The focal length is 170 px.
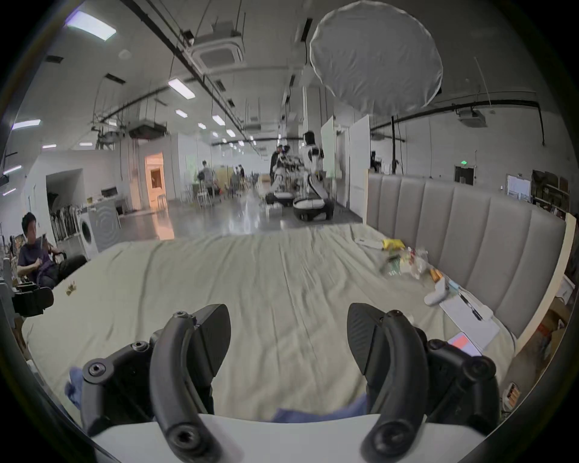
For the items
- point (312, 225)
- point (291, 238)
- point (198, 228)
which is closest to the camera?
point (291, 238)

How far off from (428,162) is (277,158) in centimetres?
511.9

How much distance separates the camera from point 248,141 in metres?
6.66

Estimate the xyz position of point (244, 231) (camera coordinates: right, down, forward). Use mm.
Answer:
(-736, 2, 2741)

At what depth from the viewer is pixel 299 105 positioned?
228.89 inches

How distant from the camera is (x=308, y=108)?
5072mm

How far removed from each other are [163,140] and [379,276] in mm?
8244

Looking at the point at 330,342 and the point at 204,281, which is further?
the point at 204,281

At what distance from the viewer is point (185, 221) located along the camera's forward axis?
11.848 feet

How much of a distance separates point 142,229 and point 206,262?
4.17 m

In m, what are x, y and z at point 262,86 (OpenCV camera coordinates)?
(-1.061, -5.728, 5.118)

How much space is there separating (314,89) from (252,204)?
190.24 inches

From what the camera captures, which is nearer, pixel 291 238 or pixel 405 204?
pixel 405 204

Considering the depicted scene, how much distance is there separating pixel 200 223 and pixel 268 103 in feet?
20.02

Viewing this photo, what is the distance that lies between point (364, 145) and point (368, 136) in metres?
0.20

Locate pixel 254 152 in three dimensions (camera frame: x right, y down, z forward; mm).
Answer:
(-1556, -3445, 6884)

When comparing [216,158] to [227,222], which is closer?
[227,222]

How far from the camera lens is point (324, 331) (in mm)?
362

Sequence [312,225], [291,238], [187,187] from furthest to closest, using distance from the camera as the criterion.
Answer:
[187,187], [312,225], [291,238]

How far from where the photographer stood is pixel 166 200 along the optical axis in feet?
19.19

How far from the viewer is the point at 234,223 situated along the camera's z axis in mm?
3230

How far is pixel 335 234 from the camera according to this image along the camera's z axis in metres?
0.96

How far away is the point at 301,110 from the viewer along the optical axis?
592.8 cm
